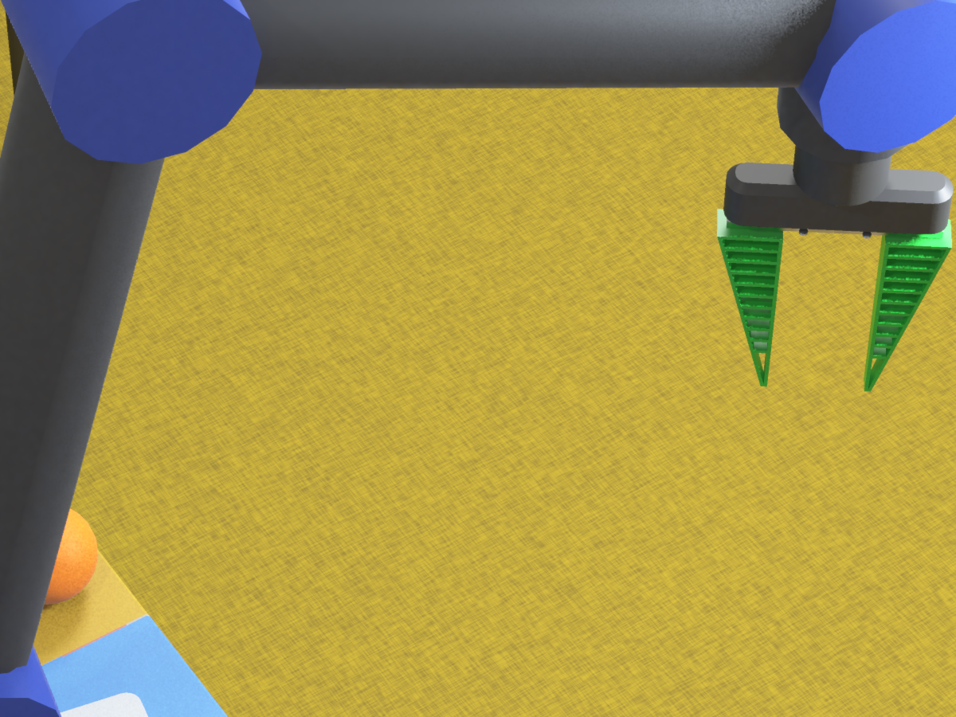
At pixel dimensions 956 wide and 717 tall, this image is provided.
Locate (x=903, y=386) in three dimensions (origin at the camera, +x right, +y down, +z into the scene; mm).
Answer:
(428, 28, 3322)

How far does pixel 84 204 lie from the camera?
1.507m

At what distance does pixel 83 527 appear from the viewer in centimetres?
202.5

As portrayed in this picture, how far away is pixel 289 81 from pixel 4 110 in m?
2.107

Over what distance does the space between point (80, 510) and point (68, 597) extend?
3.811ft

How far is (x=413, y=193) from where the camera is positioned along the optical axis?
3.493 metres

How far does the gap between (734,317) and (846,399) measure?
154mm

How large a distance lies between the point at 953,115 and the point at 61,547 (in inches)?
25.23

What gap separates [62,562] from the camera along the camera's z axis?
200.8 centimetres

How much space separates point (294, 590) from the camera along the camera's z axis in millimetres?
3120

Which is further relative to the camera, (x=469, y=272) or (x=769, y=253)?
(x=469, y=272)

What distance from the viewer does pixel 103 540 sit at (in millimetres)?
3156

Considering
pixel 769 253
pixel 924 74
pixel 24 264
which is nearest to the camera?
pixel 24 264

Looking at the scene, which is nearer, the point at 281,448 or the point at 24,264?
the point at 24,264

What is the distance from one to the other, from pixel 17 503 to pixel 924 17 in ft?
1.661

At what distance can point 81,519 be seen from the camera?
2.031 m

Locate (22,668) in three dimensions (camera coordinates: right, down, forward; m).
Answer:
(-0.239, 0.163, 1.734)

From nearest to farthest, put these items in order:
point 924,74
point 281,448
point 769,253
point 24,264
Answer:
point 24,264 < point 924,74 < point 769,253 < point 281,448

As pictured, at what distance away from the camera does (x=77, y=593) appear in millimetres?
2037

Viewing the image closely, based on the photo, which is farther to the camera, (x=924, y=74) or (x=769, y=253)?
(x=769, y=253)

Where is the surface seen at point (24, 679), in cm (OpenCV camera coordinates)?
(-23.7, 16.8, 172.7)

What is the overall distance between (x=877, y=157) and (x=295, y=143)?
74.29 inches

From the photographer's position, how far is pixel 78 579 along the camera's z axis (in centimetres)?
201.9
